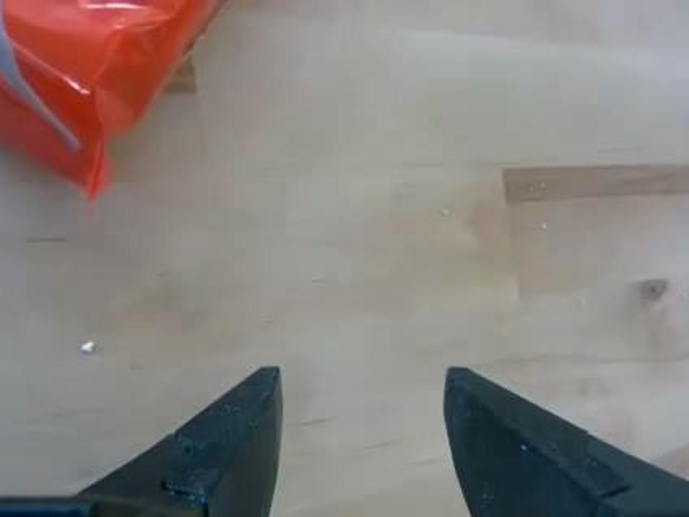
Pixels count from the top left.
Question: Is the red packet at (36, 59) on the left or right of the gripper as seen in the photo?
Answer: Pretty sure it's left.

